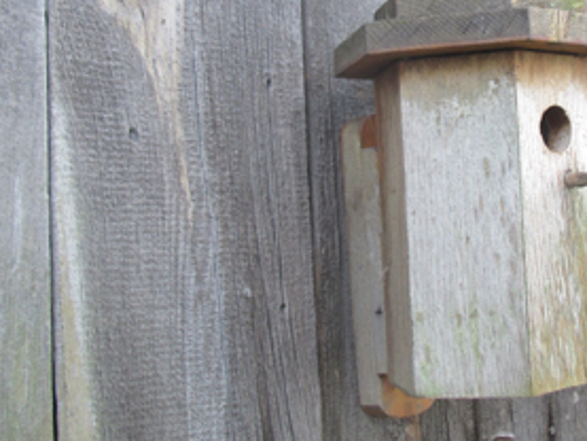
(1) How much distance separates the camera from the birdhouse side panel located at (558, 223) in cm?
Solution: approximately 64.3 centimeters
(2) Checking: how far is the wooden birdhouse located at (475, 181) from the birdhouse side panel located at (558, 223) in cm?
Solution: approximately 6.1 centimeters
(3) How far is the spot at (365, 325) from where the picture was taken in cm?
Solution: approximately 68.3 centimeters
